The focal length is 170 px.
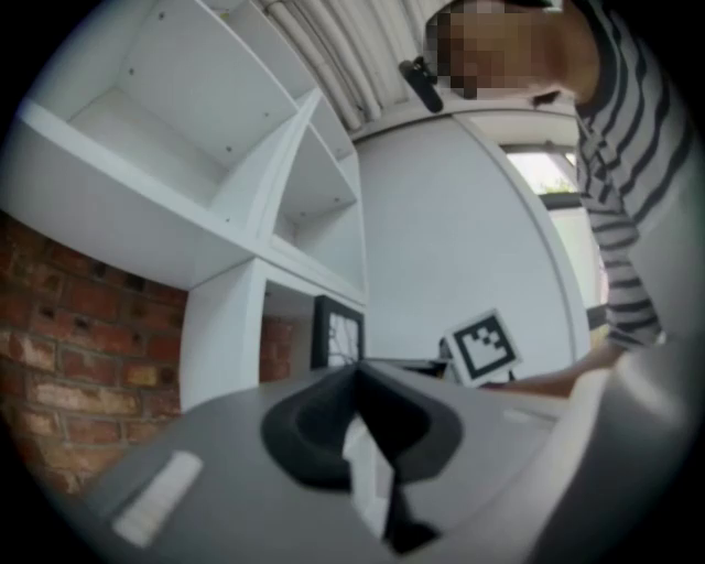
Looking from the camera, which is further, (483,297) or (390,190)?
(390,190)

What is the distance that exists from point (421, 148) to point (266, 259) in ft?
4.216

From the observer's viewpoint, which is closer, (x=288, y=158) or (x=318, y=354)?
(x=318, y=354)

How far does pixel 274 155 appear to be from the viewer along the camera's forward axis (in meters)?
0.177

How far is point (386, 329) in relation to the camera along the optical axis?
2.227 ft

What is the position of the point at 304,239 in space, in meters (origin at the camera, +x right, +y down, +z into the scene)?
(-0.157, -0.132, 0.514)

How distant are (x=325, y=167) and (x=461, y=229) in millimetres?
635

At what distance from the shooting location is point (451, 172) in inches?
30.30

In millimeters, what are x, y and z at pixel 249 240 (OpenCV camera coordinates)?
(-94, -36, 134)

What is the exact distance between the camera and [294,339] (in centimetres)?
43.2

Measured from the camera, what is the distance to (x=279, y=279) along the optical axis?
16.5cm

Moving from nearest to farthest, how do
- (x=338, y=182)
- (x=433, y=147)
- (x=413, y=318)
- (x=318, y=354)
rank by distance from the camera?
(x=318, y=354), (x=338, y=182), (x=413, y=318), (x=433, y=147)

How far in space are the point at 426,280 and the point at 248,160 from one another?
0.700 metres

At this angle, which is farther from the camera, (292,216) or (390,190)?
(390,190)

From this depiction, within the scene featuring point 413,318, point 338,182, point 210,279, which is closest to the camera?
point 210,279

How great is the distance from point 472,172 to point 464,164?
8.0 centimetres

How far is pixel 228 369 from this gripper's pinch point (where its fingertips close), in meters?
0.123

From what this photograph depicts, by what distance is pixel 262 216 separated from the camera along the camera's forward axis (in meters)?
0.151

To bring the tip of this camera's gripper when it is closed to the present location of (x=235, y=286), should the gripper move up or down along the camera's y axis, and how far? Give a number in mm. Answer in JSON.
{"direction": "up", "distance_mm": 47}

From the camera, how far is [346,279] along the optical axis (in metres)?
0.407

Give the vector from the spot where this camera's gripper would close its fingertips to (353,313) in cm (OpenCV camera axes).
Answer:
(-0.9, -0.8, 11.8)

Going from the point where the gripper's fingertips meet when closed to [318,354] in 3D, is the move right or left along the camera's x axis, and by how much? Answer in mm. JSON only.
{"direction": "left", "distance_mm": 41}

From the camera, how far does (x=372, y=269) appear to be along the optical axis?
79.1cm

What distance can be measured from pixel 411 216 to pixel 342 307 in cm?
75.4

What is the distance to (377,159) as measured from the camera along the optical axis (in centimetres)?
103.4

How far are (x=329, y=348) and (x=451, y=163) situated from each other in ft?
3.797

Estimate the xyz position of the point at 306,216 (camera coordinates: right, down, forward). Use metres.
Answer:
(-0.157, -0.215, 0.525)
